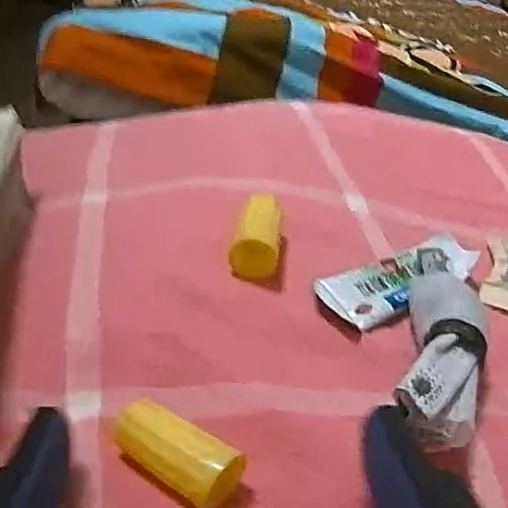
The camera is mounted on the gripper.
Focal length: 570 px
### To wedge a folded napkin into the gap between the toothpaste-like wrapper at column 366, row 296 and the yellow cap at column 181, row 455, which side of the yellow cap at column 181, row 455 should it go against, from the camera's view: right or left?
right

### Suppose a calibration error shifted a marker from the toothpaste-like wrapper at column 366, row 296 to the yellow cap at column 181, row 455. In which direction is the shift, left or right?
left

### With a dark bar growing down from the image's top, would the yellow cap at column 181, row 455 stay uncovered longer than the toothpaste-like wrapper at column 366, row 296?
yes

